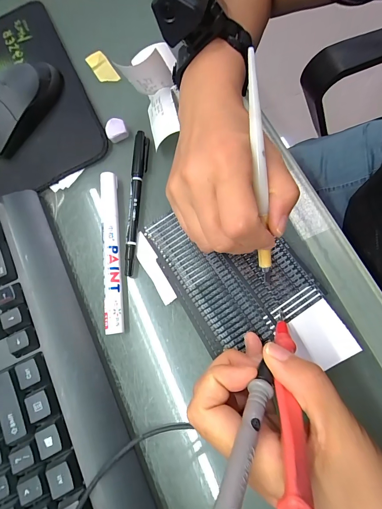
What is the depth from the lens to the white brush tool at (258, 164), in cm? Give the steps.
Edge pixels: (251, 47), (267, 283)
Actual span across the line of sight ≈ 15.9 cm
Span in the image = √((267 − 251)² + (283 − 47)²) = 237 px
Focal length ≈ 290 px
Depth = focal length × actual span ÷ span in the image = 290 × 15.9 ÷ 237 = 19.5 cm
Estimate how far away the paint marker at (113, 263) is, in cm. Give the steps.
Edge pixels: (108, 171), (113, 335)
Actual span across the line of sight ≈ 14.3 cm
Span in the image = √((113 − 108)² + (335 − 171)²) = 164 px
Depth = focal length × actual span ÷ span in the image = 290 × 14.3 ÷ 164 = 25.3 cm
